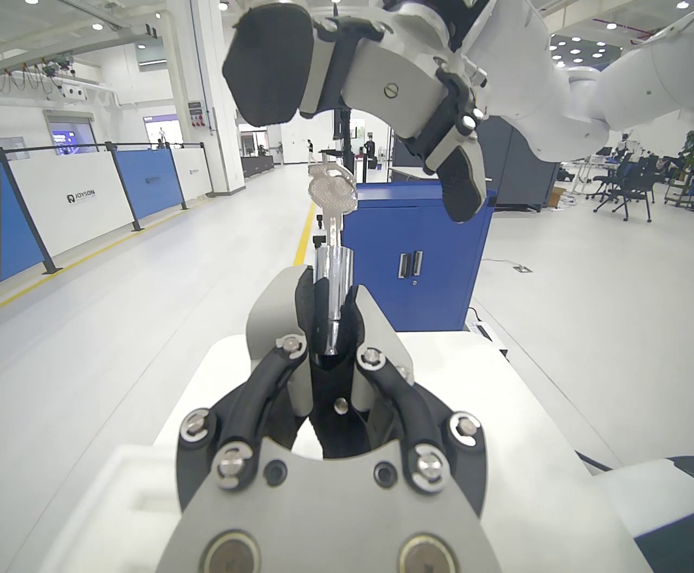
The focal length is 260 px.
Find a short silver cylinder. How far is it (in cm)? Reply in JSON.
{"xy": [333, 261], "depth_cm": 12.0}
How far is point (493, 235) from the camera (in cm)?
318.7
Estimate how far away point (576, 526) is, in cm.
25.4
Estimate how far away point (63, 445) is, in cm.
92.3
